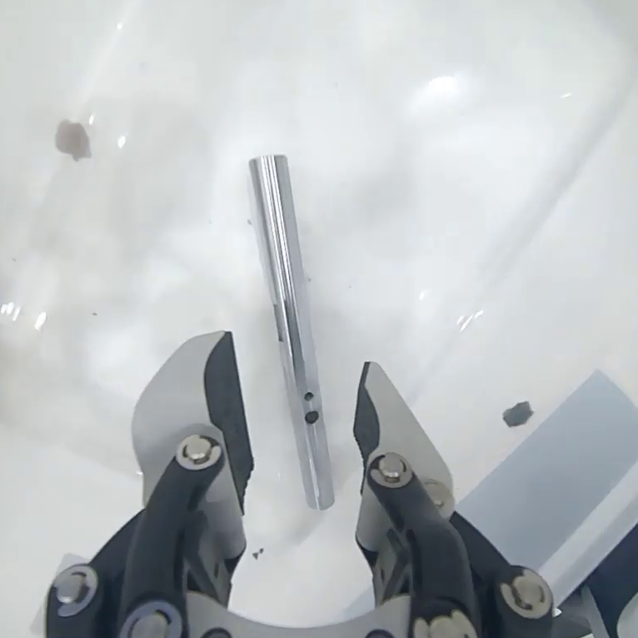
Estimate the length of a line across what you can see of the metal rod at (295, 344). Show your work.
True size ~ 16.7 cm
Edges: (265, 156), (322, 509)
Size in the image = sqrt((322 - 265)**2 + (509 - 156)**2) = 358 px
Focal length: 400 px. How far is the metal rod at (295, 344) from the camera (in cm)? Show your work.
Depth = focal length * true size / size in the image = 400 * 16.7 / 358 = 18.7 cm
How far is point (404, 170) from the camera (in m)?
0.163
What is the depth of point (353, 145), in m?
0.157
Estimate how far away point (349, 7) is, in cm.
13.9
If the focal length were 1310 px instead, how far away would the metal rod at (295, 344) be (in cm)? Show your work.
Depth = focal length * true size / size in the image = 1310 * 16.7 / 358 = 61.1 cm
